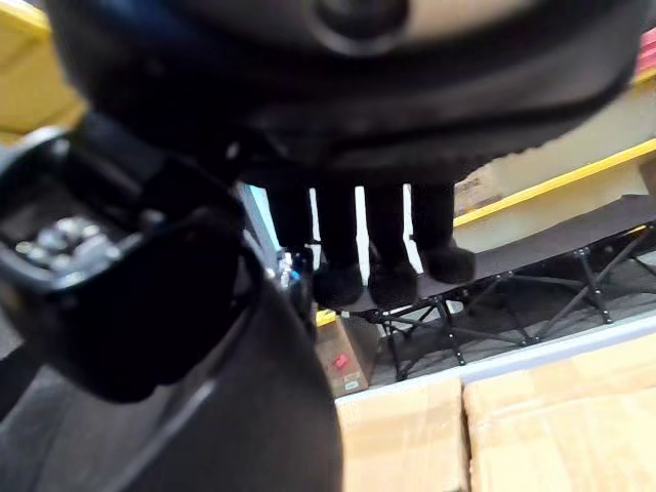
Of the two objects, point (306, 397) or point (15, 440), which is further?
point (15, 440)

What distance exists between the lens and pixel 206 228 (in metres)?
0.056

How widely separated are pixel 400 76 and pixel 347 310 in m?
0.081

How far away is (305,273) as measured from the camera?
10.3cm

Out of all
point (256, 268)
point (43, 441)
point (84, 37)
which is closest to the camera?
point (84, 37)

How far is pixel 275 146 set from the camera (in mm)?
56

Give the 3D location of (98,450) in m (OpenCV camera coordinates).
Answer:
(-0.062, 0.052, 0.080)

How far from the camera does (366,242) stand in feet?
0.381

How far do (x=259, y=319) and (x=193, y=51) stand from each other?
0.047 metres

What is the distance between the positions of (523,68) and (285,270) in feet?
0.247

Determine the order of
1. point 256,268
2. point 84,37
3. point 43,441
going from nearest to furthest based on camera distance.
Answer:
point 84,37, point 256,268, point 43,441

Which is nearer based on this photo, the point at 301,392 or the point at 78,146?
the point at 78,146

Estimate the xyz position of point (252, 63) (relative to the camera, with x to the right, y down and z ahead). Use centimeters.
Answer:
(-1.2, -2.6, 4.3)

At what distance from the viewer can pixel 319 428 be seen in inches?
2.83

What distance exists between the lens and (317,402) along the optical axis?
0.239 ft

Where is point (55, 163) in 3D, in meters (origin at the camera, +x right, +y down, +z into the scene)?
(-0.044, -0.014, 0.048)

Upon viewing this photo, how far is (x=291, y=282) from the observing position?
9.4cm

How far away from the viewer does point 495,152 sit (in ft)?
0.203

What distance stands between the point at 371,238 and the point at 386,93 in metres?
0.068

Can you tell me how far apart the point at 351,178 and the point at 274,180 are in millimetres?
18

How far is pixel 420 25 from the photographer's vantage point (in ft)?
0.138

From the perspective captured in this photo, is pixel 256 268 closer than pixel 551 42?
No
